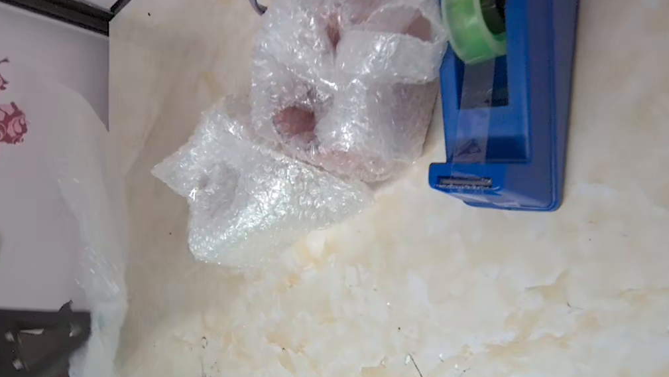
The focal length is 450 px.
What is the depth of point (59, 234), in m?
0.72
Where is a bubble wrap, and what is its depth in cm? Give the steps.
Location: (258, 196)
Opposite edges: (218, 103), (292, 243)
Size in pixels = sqrt((292 - 218)^2 + (243 - 103)^2) = 158 px
Real size: about 11.9 cm
Depth = focal length * real size / size in pixels = 450 * 11.9 / 158 = 33.9 cm
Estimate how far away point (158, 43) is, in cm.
63.6
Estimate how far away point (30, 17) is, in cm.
71.6
